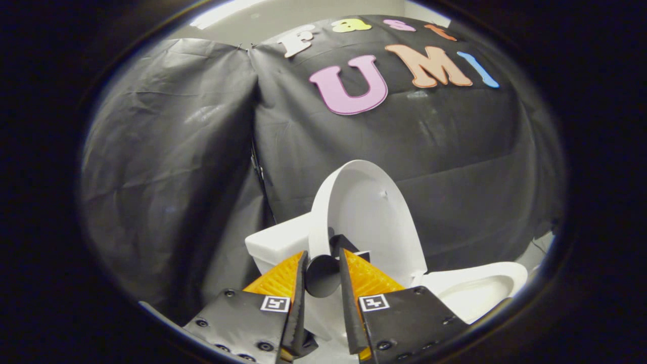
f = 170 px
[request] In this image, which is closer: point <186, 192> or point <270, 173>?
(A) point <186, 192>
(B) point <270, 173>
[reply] A
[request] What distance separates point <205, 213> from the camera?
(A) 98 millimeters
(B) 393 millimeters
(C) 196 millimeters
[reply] B
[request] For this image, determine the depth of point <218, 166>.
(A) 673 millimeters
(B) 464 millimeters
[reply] B
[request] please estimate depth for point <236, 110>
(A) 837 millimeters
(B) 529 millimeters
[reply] B
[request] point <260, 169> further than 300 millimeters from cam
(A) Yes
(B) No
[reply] A
